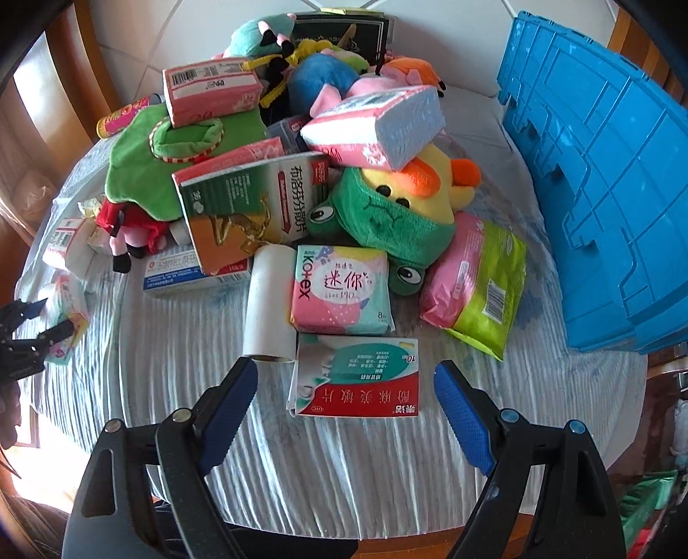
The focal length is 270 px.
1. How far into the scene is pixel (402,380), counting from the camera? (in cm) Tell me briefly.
Estimated at 21.5 cm.
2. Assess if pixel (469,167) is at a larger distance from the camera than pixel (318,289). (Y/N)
Y
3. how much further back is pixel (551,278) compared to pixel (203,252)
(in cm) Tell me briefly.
Depth difference is 7.2 cm.
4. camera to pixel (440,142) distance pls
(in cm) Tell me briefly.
I'd say 32.6 cm.
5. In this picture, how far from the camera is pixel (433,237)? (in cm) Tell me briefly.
Roughly 22.1 cm.
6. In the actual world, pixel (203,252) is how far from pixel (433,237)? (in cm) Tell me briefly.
About 20.5 cm, straight-line.
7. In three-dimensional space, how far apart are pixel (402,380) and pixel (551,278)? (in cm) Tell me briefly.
I get 26.5 cm.
